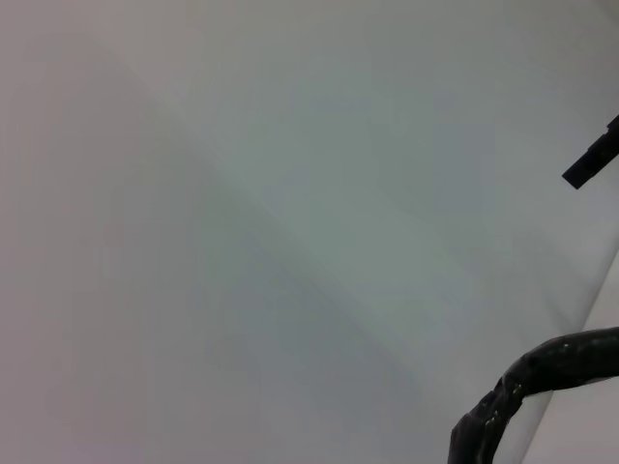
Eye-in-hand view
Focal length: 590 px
**Is the spot at (63, 291) farther from the camera than the spot at (559, 24), or is it the other way around?**
The spot at (559, 24).

**How much distance lies between the spot at (404, 253) and the spot at (145, 448), point to point?**
22.6 cm.

**What's the range from the camera to the spot at (404, 253)?**
44.5 cm.

**What's the camera's distance to the spot at (142, 195)?**
37.8 cm.

**Is the spot at (574, 259) located more distant from the camera compared to the spot at (145, 448)?**
Yes.

**What's the distance to the spot at (364, 153) from the camera position?**
45.9 cm.

**how far away is the spot at (574, 259) from the spot at (364, 153)**
21.3 cm.

